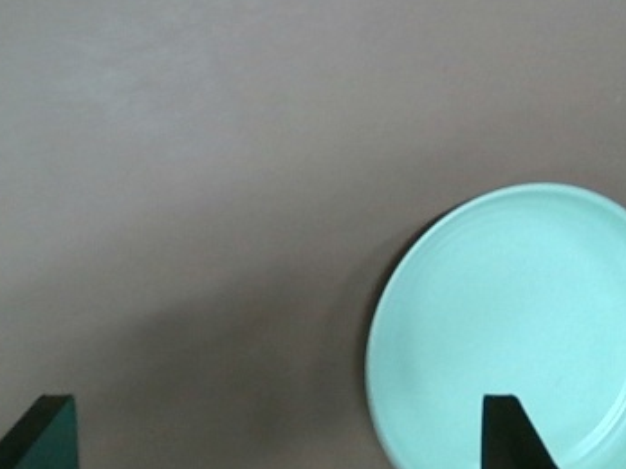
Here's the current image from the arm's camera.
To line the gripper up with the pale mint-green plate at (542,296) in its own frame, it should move 0.140 m right and 0.050 m down.
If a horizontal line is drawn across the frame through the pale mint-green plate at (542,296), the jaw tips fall below it.
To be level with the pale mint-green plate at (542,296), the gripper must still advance 0.253 m.
